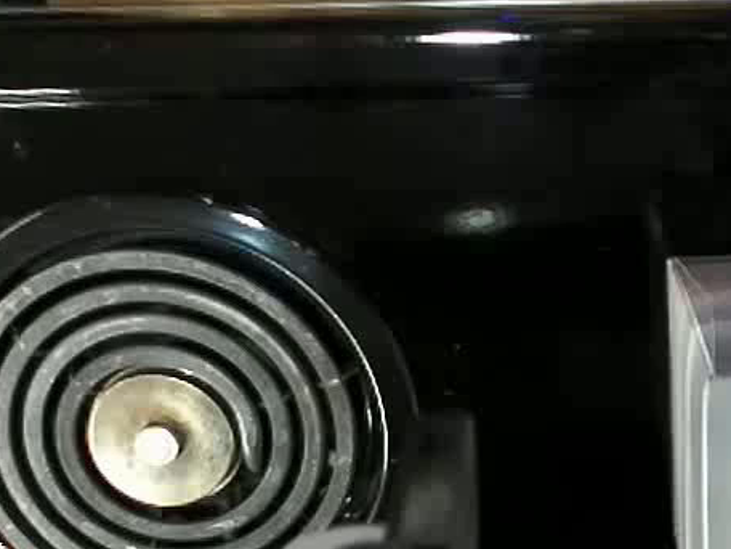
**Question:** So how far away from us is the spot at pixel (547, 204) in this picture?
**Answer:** 41.5 cm.

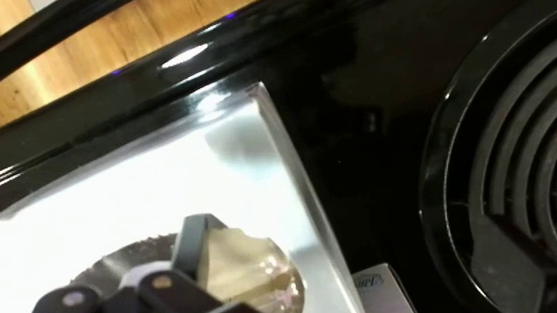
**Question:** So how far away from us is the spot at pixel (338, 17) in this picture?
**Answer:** 26.7 cm.

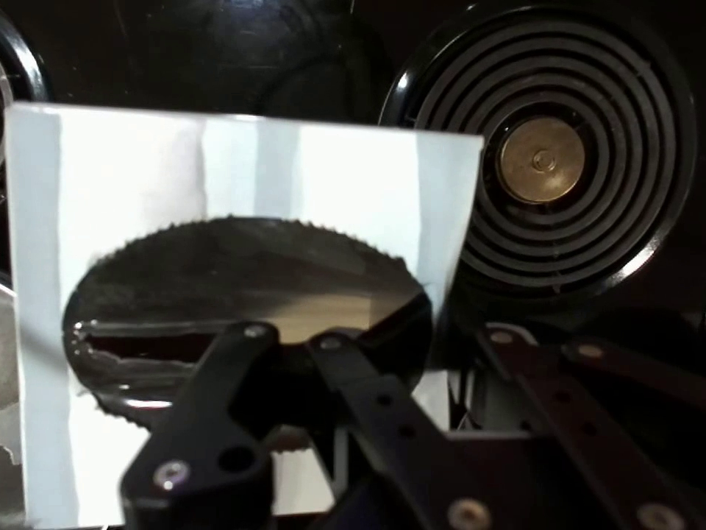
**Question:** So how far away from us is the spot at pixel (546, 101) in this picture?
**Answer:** 38.4 cm.

